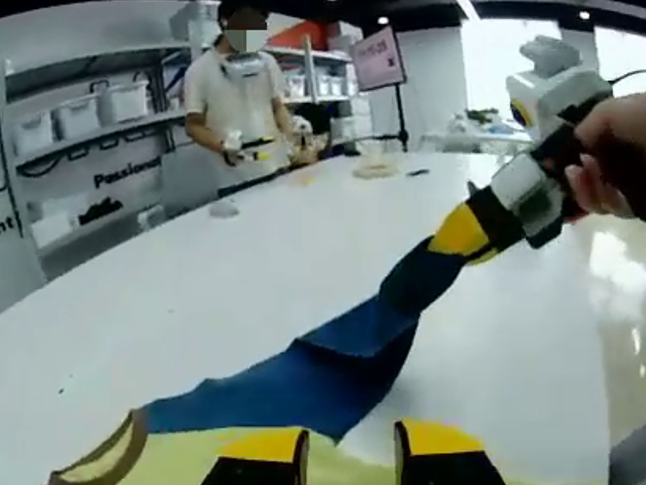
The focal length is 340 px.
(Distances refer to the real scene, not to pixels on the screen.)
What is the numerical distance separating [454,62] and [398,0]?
4.714 ft

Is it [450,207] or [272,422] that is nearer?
[272,422]

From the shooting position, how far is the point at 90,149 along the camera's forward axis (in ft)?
6.971

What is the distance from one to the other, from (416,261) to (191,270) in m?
0.530

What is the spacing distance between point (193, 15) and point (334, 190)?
2.358 m

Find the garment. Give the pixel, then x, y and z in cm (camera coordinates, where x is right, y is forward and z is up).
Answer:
(337, 372), at (1.3, 31.5, -12.8)

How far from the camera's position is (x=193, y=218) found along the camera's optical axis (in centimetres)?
105.6

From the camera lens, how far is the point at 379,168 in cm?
135.4

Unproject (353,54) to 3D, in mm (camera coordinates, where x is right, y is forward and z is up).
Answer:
(195, 2162, 1374)

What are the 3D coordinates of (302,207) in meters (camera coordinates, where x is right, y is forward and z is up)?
(-0.059, 0.958, 0.100)

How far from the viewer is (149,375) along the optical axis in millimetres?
348

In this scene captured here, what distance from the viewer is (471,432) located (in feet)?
0.752

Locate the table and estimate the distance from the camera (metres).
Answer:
(226, 277), 0.583 metres

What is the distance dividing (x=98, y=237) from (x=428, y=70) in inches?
217.84

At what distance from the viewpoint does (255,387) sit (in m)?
0.310

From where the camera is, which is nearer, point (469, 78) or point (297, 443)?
point (297, 443)

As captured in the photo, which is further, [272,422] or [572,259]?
[572,259]

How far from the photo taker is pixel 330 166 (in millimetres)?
1651

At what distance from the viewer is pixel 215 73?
131.6 cm
